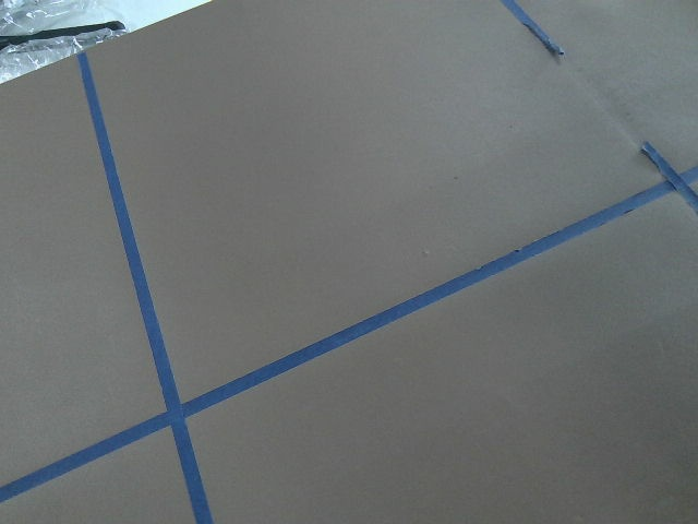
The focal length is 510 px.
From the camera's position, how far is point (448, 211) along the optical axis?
1.290 ft

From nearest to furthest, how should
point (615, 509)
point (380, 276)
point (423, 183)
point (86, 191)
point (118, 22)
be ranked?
point (615, 509) < point (380, 276) < point (423, 183) < point (86, 191) < point (118, 22)

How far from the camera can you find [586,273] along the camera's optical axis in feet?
1.177

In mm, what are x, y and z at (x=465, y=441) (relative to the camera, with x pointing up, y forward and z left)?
(-111, 320, -73)

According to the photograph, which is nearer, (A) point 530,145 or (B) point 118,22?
(A) point 530,145

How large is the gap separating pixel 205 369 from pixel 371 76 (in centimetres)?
29.4

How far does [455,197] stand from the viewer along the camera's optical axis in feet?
1.308

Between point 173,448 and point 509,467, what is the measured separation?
0.217 meters

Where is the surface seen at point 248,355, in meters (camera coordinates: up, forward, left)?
(-0.064, 0.361, 0.072)

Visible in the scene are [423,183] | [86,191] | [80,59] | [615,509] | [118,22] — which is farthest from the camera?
[118,22]

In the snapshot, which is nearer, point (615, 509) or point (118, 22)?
point (615, 509)

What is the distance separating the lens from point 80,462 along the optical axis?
34.0cm

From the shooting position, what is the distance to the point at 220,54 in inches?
19.66

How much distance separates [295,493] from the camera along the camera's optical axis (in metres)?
0.318

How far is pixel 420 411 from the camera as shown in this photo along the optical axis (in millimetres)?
331

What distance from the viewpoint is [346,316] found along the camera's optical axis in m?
0.366

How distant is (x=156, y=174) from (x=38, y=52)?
1.159ft

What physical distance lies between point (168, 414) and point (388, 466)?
0.154 m

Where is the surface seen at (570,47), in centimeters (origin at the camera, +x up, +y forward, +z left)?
(19.4, 45.2, -19.8)

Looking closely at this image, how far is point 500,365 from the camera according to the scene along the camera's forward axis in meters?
0.338

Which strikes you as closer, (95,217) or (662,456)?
(662,456)

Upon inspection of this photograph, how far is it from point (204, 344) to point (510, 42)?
376 mm

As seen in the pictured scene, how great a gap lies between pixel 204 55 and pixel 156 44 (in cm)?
5.8
